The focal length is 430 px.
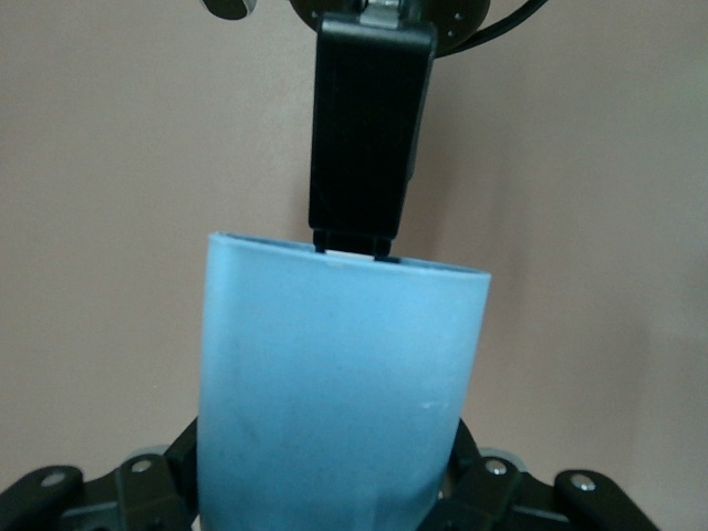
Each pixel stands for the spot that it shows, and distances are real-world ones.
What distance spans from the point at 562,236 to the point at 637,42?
0.224 meters

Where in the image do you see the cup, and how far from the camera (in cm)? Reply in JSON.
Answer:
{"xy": [337, 376], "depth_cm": 10.6}

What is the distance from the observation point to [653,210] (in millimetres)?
450

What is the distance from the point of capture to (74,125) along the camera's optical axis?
41.2 cm

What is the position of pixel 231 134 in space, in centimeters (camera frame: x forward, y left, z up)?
(42.2, 12.4, 13.4)

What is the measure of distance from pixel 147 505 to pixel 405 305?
71mm

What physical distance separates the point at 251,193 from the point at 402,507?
1.162ft

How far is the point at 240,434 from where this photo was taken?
0.373 ft

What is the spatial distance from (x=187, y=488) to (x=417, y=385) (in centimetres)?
7.0

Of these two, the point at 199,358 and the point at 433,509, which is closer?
the point at 433,509

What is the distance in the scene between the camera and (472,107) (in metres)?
0.439

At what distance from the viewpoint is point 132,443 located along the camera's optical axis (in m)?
0.407

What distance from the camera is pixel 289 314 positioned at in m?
0.104

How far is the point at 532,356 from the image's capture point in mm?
437

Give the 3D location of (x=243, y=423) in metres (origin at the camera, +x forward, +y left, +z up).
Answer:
(0.112, 0.030, -0.040)

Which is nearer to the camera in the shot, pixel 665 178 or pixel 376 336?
pixel 376 336

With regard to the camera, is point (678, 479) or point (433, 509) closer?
point (433, 509)

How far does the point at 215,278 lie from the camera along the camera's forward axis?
0.371 ft
